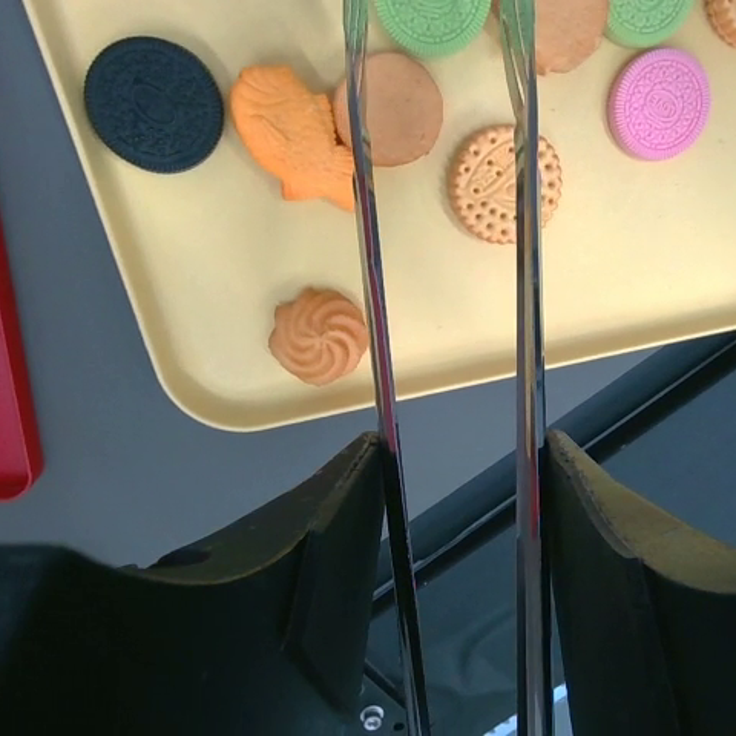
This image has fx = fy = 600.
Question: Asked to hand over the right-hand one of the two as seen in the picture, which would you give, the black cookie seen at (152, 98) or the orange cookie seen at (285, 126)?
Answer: the orange cookie

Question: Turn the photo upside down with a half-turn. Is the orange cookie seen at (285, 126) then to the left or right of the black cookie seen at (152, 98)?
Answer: left

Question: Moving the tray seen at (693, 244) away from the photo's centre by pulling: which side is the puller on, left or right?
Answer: right

